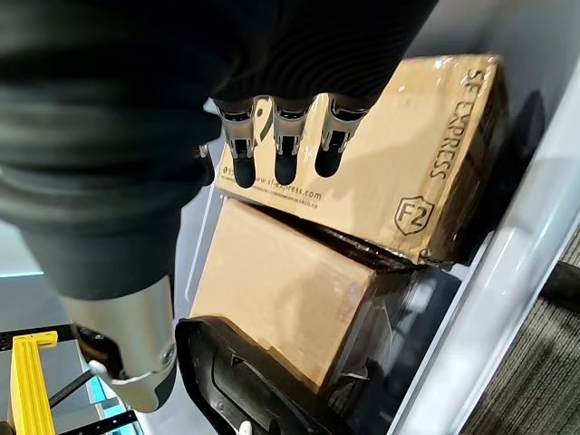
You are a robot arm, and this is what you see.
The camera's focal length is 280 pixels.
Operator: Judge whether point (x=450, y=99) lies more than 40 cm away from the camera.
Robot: nope
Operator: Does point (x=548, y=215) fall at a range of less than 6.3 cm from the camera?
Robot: nope
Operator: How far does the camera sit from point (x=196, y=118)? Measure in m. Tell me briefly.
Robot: The estimated depth of point (x=196, y=118) from the camera is 0.055 m.
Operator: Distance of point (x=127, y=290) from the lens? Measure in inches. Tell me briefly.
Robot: In this image, the depth of point (x=127, y=290) is roughly 2.4 in.
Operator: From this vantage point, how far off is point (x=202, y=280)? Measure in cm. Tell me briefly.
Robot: The range from the camera to point (x=202, y=280) is 39.3 cm.
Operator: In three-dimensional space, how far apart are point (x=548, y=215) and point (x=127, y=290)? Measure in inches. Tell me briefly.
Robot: The distance of point (x=548, y=215) from point (x=127, y=290) is about 6.8 in.
